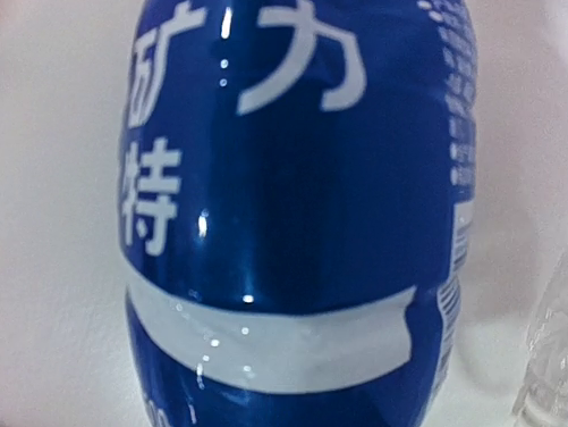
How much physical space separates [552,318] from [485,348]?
3.9cm

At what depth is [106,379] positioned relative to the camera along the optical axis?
6.49 inches

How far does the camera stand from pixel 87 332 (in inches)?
6.49

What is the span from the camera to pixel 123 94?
6.36 inches

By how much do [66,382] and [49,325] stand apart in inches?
1.24

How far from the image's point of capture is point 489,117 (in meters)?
0.15

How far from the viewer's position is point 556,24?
0.15m

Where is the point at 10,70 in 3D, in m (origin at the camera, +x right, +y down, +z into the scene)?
(-0.148, -0.078, 0.165)

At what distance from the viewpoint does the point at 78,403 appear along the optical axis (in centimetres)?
16.6

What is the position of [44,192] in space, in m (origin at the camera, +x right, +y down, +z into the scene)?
(-0.117, -0.011, 0.164)

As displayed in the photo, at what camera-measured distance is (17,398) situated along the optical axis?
0.552ft

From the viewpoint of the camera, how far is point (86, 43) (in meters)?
0.16

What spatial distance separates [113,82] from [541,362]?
0.812 ft

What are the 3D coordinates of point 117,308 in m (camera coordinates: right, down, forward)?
(-0.077, 0.044, 0.164)

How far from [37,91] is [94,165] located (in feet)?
0.18

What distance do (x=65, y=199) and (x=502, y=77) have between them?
214 mm

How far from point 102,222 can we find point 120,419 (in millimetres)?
101

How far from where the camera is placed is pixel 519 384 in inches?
6.13
